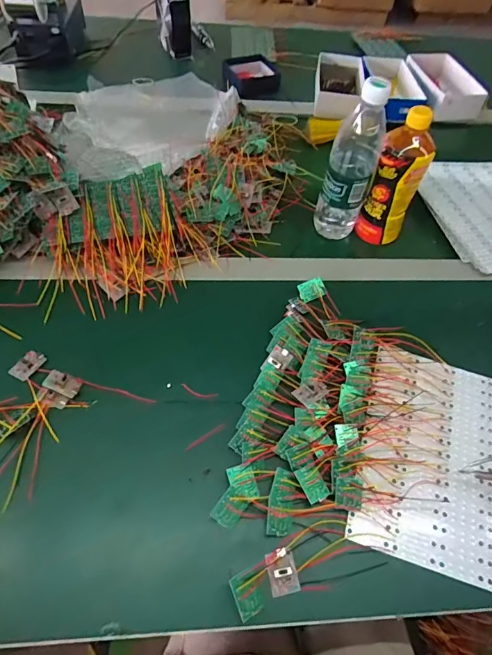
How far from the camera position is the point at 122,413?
47.6 cm

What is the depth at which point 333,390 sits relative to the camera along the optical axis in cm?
50.0

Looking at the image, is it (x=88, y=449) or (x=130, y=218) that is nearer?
(x=88, y=449)

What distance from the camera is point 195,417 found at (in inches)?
18.77

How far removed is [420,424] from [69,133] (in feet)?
2.421

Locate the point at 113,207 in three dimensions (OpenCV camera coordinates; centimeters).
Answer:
(-18.0, -16.3, 58.3)

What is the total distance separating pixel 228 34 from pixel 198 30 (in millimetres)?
74

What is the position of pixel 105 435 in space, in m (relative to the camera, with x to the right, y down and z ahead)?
(-0.151, 0.116, 0.462)

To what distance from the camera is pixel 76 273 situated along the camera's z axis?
54.5cm

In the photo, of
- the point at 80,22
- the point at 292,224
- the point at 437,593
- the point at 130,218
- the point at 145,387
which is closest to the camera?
the point at 437,593

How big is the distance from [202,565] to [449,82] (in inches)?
40.70

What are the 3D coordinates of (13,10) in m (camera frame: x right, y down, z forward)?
(-0.462, -0.631, 0.854)

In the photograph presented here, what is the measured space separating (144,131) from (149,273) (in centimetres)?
34.2

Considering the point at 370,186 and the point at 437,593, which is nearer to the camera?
the point at 437,593

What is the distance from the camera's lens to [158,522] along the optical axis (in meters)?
0.432

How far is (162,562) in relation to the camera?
41.6 cm

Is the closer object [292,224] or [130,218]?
[130,218]

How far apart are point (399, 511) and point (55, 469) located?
0.356 metres

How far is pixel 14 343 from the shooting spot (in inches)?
20.30

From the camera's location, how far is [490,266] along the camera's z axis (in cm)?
62.8

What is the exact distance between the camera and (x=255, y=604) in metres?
0.382

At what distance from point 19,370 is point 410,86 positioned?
90.3cm

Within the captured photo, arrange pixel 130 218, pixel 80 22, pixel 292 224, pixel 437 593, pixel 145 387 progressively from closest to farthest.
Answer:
pixel 437 593
pixel 145 387
pixel 130 218
pixel 292 224
pixel 80 22
